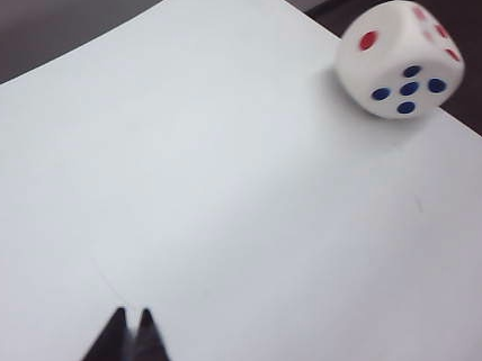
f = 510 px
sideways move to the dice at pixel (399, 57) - 7 inches to the right
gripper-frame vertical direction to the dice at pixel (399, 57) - down
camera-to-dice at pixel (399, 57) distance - 17 inches
